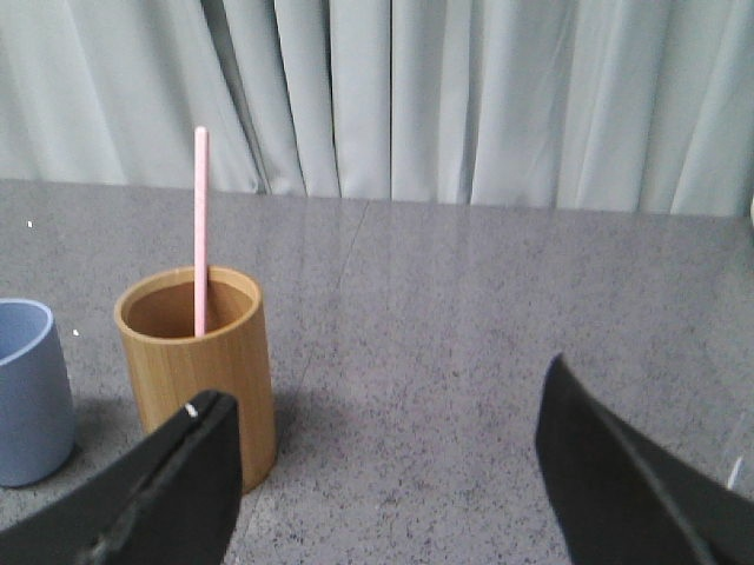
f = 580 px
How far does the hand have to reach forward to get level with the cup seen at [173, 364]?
~17.3 cm
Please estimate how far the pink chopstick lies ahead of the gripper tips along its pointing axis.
~27.4 cm
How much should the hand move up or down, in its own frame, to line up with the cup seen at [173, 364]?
down by 8.5 cm
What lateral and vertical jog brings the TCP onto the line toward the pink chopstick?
left by 11.3 cm; up by 2.1 cm
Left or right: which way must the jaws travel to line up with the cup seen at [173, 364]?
left
